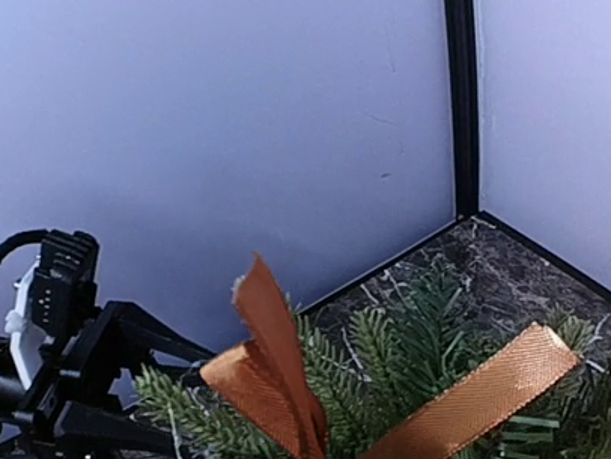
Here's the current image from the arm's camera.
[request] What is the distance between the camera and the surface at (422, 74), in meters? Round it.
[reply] 0.69
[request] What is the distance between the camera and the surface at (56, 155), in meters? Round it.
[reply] 0.49
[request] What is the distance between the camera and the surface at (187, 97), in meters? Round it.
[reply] 0.54
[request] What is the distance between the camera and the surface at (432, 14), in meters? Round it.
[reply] 0.65
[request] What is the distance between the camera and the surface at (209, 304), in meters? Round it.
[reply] 0.68
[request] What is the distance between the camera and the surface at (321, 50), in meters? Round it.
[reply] 0.59
